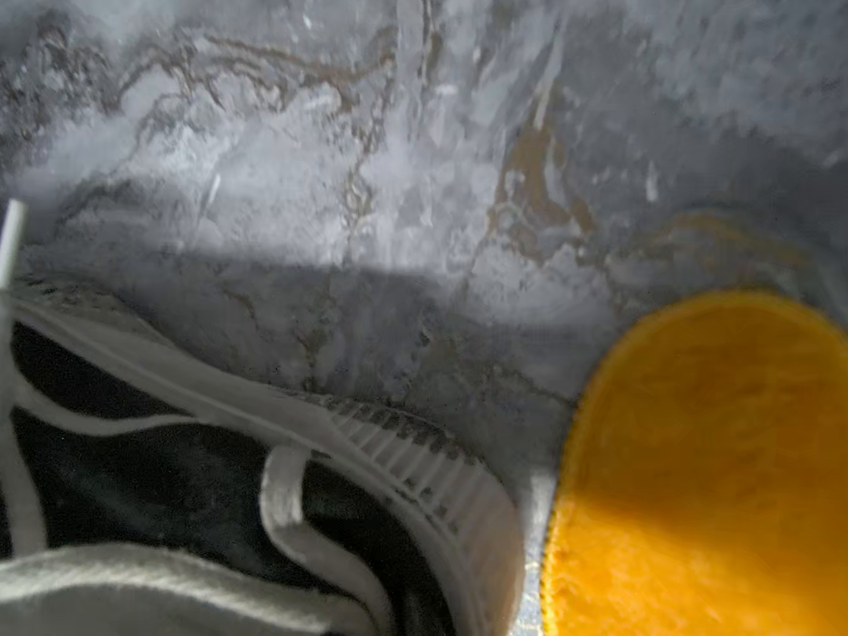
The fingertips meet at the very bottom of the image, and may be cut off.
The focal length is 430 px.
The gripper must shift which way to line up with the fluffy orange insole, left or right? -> right
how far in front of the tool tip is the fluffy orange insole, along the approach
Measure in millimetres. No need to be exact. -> 5
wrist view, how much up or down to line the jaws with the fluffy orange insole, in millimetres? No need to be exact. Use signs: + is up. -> -7
